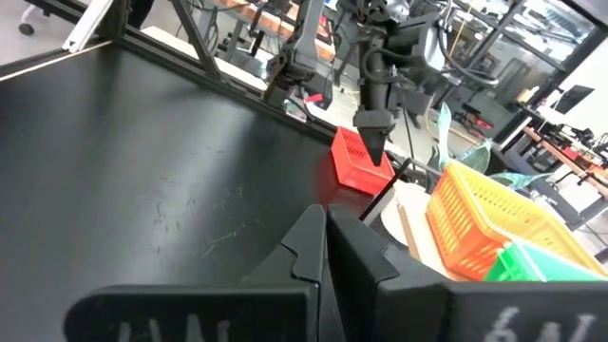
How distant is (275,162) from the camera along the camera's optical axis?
21.13 inches

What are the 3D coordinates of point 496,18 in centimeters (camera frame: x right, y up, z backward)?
(221.9, 171.3, -349.8)

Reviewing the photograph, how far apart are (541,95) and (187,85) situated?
13.323ft

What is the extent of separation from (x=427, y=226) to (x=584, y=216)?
307.9 centimetres

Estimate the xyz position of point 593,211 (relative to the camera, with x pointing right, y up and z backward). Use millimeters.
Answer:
(2334, -344, -2457)

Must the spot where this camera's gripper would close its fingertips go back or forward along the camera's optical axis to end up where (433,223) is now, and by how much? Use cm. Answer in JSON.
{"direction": "forward", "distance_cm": 21.4}

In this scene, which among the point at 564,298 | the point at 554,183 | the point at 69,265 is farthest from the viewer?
the point at 554,183

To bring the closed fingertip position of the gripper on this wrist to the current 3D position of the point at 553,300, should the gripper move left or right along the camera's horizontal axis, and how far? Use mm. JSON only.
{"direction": "right", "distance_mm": 19}

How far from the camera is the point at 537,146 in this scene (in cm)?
318.4

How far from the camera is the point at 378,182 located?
1.907 feet

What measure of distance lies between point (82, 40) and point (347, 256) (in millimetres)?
649

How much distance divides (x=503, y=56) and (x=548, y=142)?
1228 millimetres

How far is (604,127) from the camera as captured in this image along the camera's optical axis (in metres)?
2.78

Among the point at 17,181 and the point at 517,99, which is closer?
the point at 17,181

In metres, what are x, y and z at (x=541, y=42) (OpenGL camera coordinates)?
(2.771, 1.457, -3.536)

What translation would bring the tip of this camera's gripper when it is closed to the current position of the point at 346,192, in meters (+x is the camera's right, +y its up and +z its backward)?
(0.070, -0.025, -0.459)

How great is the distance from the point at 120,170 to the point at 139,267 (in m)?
0.14

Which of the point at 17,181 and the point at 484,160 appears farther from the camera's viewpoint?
the point at 484,160

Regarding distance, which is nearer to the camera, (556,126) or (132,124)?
(132,124)

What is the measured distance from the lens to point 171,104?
52.8 cm

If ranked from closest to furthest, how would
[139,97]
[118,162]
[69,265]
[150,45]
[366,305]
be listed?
[366,305]
[69,265]
[118,162]
[139,97]
[150,45]

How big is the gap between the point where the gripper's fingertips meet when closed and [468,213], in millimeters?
216

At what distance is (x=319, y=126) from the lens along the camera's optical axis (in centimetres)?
69.7

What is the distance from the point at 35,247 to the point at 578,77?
184.10 inches

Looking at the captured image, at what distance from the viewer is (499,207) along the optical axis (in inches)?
13.70

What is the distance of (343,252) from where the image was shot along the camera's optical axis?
79 mm

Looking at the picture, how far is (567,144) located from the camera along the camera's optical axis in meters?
2.90
